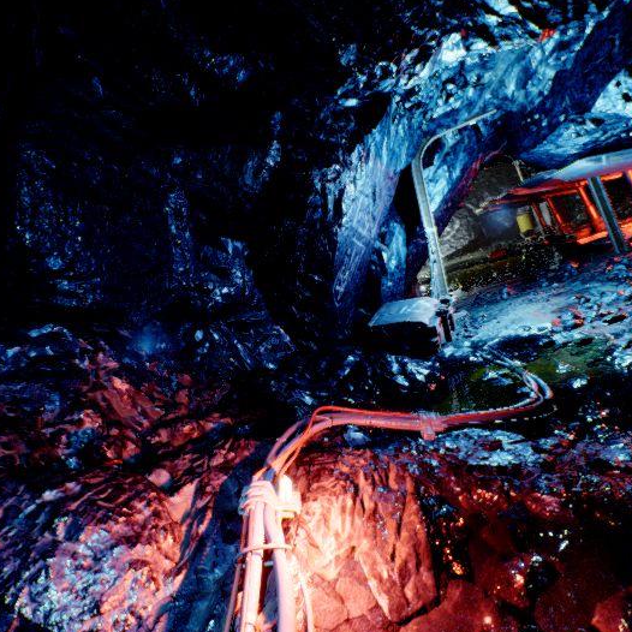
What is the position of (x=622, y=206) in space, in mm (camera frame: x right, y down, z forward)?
(11022, -3936, 13905)

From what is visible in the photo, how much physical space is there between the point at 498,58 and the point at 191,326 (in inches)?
243

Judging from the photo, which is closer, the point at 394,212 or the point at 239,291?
the point at 239,291

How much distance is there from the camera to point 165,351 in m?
3.88

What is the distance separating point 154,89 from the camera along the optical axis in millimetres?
3916

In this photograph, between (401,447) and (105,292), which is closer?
(401,447)

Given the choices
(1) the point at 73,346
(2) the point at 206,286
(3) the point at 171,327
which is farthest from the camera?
(2) the point at 206,286

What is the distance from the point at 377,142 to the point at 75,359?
506 cm

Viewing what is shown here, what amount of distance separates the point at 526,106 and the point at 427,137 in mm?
1733

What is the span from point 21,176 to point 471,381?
5175mm

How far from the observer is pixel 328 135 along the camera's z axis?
5181 mm

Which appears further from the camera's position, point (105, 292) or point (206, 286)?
point (206, 286)

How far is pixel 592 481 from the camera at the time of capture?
2.61 meters

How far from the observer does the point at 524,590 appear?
1982mm

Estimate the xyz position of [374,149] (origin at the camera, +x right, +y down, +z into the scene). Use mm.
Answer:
(893, -2546, 5940)

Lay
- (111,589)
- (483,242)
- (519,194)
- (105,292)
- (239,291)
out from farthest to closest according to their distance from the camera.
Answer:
1. (483,242)
2. (519,194)
3. (239,291)
4. (105,292)
5. (111,589)

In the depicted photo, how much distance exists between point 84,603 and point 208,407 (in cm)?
214

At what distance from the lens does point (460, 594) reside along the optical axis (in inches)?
79.4

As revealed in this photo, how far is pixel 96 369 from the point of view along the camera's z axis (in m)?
3.19

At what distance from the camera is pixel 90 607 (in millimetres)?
1806

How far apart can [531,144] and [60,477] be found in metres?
8.24

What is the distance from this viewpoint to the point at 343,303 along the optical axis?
23.2 ft

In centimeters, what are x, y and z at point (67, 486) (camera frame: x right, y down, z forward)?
(-146, 100, 224)
